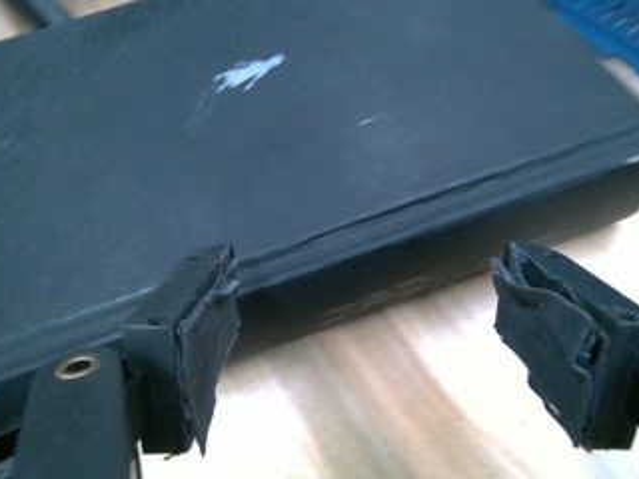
Do you see a book anywhere?
yes

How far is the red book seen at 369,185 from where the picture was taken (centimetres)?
not found

